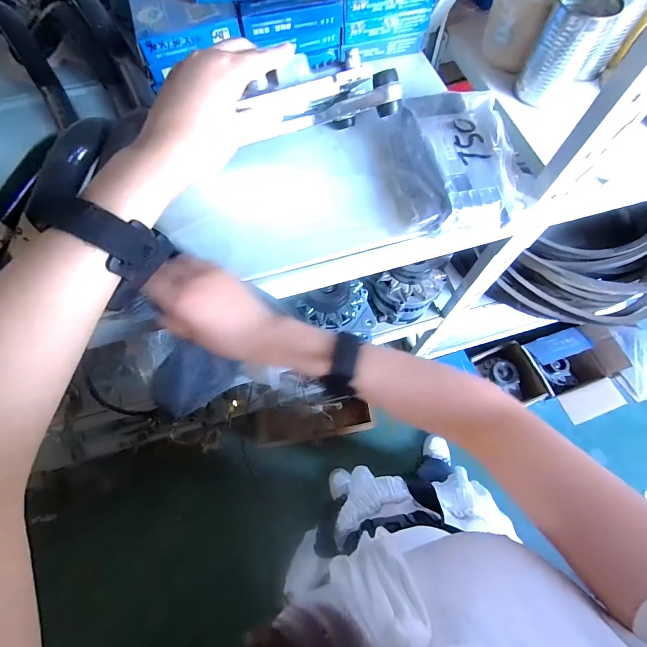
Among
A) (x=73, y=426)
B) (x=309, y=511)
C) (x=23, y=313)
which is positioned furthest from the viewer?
(x=309, y=511)

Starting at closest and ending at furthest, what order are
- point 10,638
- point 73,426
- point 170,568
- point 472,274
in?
1. point 10,638
2. point 472,274
3. point 73,426
4. point 170,568

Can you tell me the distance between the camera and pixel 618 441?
1.32 m

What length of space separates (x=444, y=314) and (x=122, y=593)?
0.95m

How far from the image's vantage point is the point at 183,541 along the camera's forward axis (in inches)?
37.22

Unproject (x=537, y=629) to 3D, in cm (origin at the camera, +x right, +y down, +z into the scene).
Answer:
(10.5, 14.9, 17.3)

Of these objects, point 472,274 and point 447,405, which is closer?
point 447,405

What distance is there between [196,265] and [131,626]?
3.012ft

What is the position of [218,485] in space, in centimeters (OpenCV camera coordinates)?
(-31.9, 48.8, 106.8)

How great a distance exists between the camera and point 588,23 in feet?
1.23

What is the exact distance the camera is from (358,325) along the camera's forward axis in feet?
2.04

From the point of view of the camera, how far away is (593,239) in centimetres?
78.3

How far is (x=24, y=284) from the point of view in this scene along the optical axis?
7.15 inches

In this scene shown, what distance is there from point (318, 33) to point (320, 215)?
26.1 cm

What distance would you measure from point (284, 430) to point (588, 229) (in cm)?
106.4

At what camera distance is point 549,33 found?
402 mm

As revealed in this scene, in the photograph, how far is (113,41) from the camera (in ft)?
1.45

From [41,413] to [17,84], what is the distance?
2.007 feet

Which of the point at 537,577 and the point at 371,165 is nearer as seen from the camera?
the point at 537,577

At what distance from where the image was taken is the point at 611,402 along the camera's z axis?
47.20 inches

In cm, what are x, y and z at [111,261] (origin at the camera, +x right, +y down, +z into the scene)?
(-12.5, -3.7, 20.1)

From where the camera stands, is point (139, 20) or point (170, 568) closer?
point (139, 20)

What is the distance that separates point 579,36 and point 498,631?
0.59 meters
